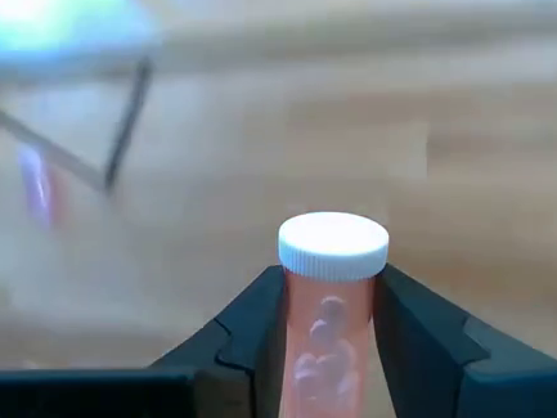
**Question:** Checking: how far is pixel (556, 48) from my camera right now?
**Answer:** 0.281 metres.

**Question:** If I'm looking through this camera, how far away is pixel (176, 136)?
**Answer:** 0.373 metres.

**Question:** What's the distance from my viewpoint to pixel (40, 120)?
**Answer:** 0.455 metres.

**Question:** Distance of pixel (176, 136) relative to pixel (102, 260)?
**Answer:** 0.123 metres.

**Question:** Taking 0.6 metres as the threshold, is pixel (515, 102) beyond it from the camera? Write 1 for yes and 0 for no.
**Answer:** 0

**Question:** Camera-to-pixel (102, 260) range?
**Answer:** 0.350 metres.

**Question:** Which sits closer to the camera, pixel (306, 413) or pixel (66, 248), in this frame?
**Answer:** Pixel (306, 413).

